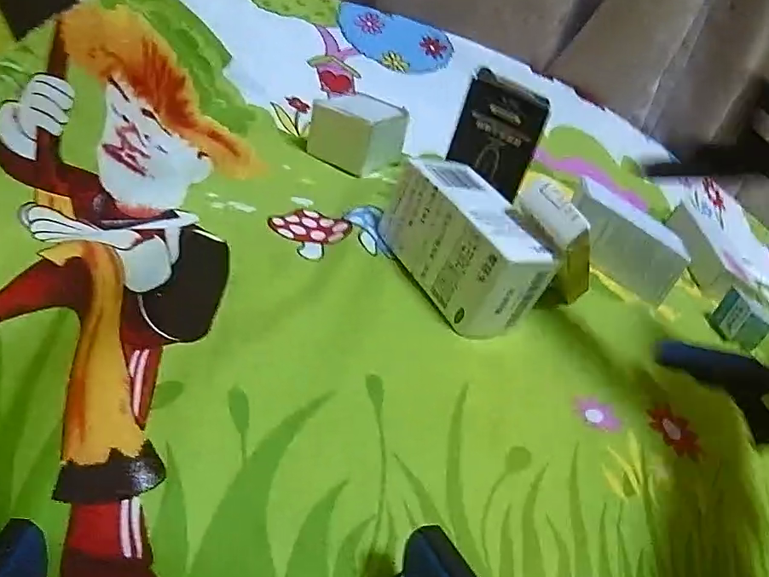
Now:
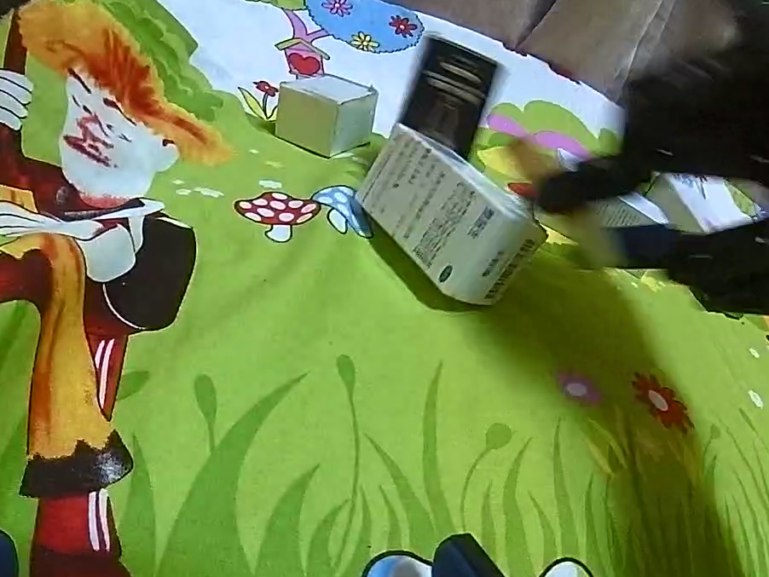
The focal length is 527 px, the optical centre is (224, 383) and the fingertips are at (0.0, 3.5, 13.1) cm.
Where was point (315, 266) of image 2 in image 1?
[346, 285]
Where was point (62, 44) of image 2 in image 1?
[103, 51]
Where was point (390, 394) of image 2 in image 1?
[416, 414]
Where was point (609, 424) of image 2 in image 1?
[624, 450]
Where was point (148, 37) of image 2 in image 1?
[185, 47]
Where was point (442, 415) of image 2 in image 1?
[465, 437]
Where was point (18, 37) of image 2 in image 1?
[60, 43]
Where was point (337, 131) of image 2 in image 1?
[368, 151]
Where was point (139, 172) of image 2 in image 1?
[174, 184]
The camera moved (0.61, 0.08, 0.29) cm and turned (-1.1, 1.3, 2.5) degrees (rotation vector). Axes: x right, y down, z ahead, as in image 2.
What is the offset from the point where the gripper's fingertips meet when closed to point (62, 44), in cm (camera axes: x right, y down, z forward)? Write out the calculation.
Same point in image 1: (103, 51)
Lens distortion: too large to triangulate
Depth ≈ 17.8 cm
Right of the camera ≈ -6.7 cm
Down from the camera ≈ -14.0 cm
From the fingertips = (right, down, depth) - fingertips = (-6.7, -14.0, 17.8) - (0.0, 3.5, 13.1) = (-6.7, -17.5, 4.7) cm
Would the fingertips close on that exact spot? no
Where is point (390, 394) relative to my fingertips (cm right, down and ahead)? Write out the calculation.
Same point in image 1: (416, 414)
Lens distortion: too large to triangulate
Depth ≈ 15.8 cm
Right of the camera = (x - centre x) * depth / focal length = (390 - 224) * 15.8 / 527 = 5.0 cm
Down from the camera = (y - centre y) * depth / focal length = (394 - 383) * 15.8 / 527 = 0.3 cm
From the fingertips = (right, down, depth) - fingertips = (5.0, 0.3, 15.8) - (0.0, 3.5, 13.1) = (5.0, -3.2, 2.7) cm
Would the fingertips close on that exact spot? no
